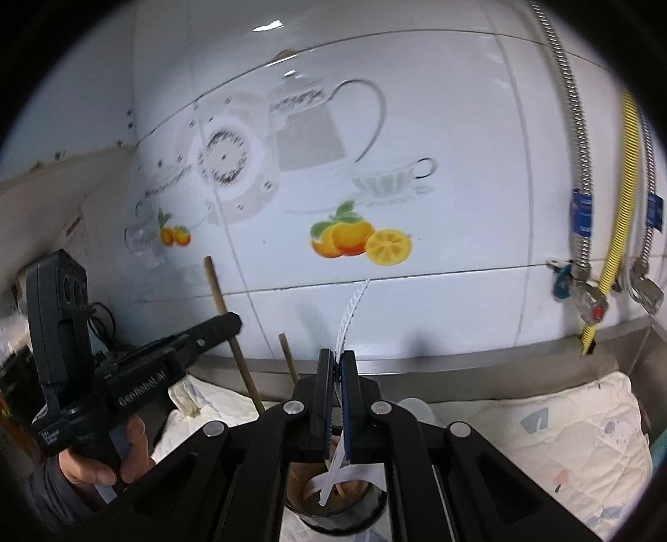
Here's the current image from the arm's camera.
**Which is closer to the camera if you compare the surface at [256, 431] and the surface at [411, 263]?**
The surface at [256, 431].

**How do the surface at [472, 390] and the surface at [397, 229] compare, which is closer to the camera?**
The surface at [397, 229].

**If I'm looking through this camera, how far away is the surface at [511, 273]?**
225mm.

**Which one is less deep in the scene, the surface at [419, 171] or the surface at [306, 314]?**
The surface at [419, 171].

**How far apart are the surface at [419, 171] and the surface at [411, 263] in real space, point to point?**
91mm.

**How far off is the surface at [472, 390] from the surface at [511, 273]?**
153mm.

